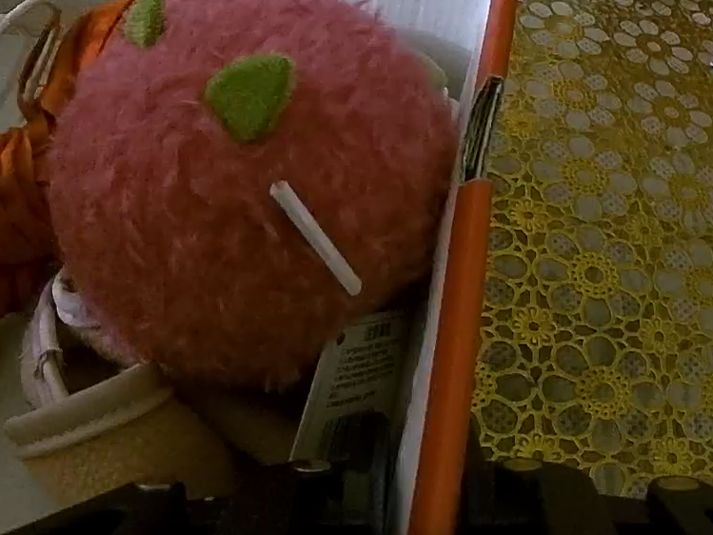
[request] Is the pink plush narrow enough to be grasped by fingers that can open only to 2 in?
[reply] no
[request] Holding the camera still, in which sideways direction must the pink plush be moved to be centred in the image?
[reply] right
